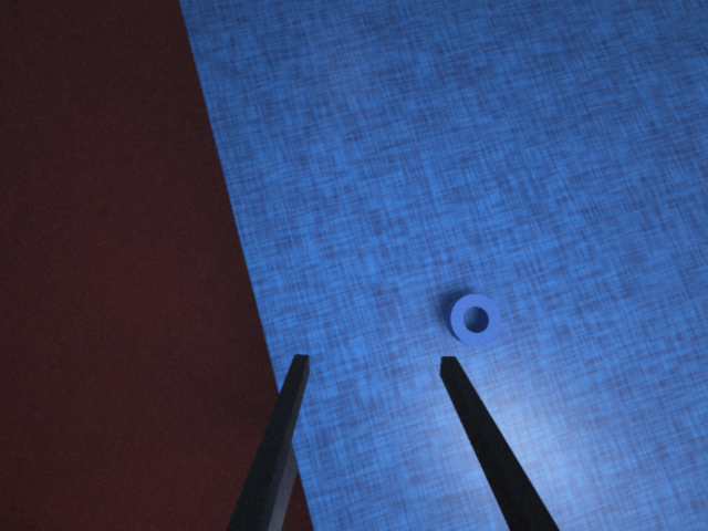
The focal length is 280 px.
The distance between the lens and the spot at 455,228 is 38 centimetres.
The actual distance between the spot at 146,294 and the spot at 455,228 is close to 119 centimetres.
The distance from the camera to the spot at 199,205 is 114 centimetres.
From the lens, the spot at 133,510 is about 100 centimetres away.
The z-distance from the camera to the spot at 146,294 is 109 centimetres.
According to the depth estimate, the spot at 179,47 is 122 centimetres from the camera.
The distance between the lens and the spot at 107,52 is 121 centimetres.
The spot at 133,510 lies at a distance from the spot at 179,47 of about 183 centimetres.
